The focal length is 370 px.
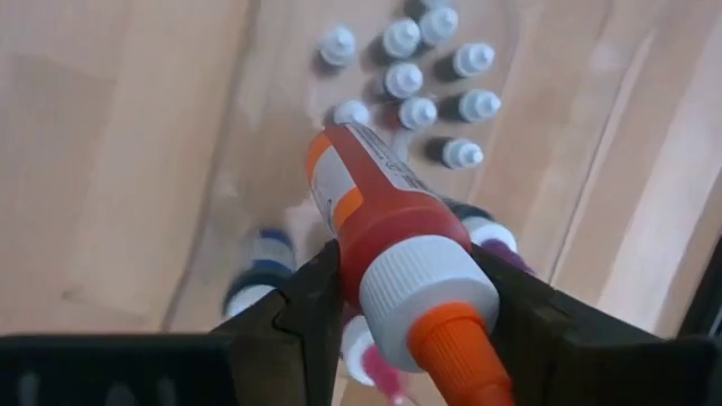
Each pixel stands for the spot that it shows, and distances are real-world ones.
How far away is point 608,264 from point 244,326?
0.34 meters

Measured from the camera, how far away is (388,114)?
0.24 metres

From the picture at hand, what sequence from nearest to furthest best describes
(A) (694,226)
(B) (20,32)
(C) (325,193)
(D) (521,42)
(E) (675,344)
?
(E) (675,344) → (C) (325,193) → (B) (20,32) → (D) (521,42) → (A) (694,226)

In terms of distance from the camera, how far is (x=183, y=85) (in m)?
0.21

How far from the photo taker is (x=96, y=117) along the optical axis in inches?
7.99

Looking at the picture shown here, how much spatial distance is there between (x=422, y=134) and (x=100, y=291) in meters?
0.23

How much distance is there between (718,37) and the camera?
0.29 meters

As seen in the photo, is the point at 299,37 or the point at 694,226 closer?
the point at 299,37

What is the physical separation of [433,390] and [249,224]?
7.67 inches

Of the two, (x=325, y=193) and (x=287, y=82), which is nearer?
(x=325, y=193)

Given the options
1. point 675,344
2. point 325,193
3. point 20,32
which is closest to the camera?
point 675,344

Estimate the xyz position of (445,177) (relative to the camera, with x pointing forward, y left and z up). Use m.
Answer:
(0.257, -0.061, 0.017)

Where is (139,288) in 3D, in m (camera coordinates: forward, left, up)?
(0.224, 0.136, -0.054)

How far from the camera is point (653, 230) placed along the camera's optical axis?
307mm

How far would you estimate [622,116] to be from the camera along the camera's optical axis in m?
0.28

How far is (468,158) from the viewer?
0.21 metres

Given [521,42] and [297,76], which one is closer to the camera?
[297,76]

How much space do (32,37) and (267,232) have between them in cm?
16.1

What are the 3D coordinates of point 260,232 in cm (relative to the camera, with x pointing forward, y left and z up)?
(23.5, 6.4, -2.0)

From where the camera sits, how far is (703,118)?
297mm

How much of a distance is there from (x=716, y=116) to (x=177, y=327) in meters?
0.45

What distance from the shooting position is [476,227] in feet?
0.53

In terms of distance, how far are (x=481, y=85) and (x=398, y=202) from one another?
0.636 feet
